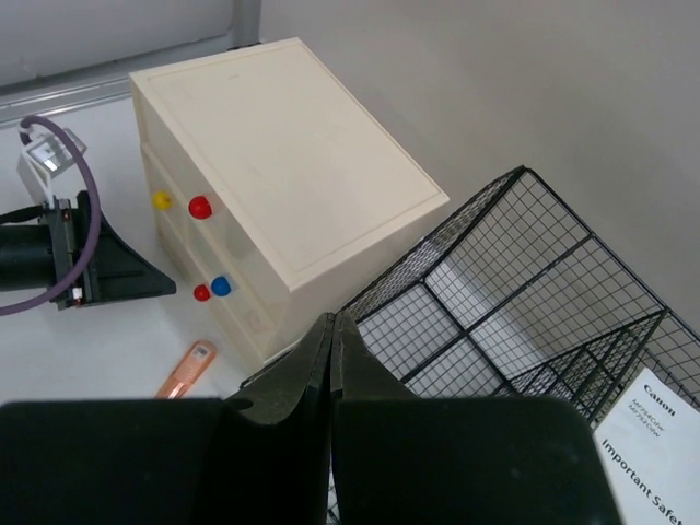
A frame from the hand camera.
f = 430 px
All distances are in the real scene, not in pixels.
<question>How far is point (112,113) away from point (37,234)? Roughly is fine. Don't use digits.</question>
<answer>thirty-three centimetres</answer>
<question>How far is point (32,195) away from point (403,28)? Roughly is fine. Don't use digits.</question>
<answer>forty-six centimetres</answer>
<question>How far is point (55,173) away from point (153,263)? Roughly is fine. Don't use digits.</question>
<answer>seventeen centimetres</answer>
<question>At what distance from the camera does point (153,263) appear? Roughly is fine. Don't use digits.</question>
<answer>fifty-two centimetres</answer>
